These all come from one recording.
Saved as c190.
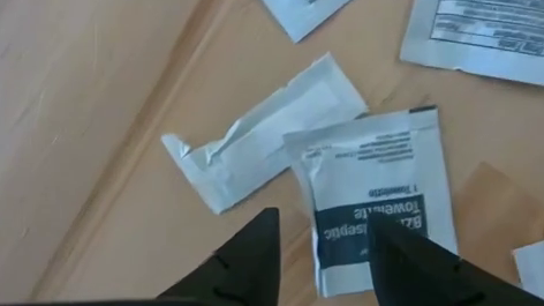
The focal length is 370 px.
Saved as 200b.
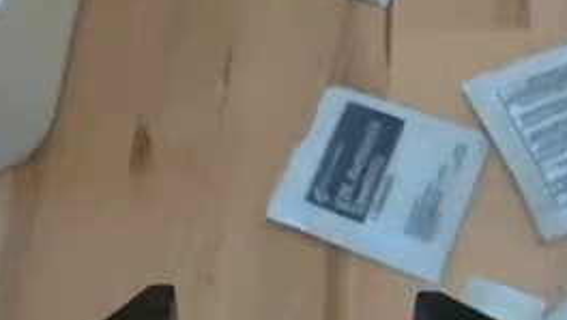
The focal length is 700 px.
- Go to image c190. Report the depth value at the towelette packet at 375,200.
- Roughly 11.8 cm from the viewpoint.
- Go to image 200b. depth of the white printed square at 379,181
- 21.9 cm or so.
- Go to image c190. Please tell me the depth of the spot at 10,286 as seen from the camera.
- 13.8 cm.
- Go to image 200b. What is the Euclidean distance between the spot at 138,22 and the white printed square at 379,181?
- They're about 10.9 cm apart.
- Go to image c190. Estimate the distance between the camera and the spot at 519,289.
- About 6.1 cm from the camera.
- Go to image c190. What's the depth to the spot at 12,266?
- Estimated at 13.7 cm.
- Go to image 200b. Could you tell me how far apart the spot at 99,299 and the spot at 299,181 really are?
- I'd say 7.6 cm.
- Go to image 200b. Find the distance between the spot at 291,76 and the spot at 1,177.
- Around 11.1 cm, point to point.
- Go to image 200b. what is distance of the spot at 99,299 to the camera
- 22.4 cm from the camera.
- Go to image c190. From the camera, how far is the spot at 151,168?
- 12.7 cm, roughly.
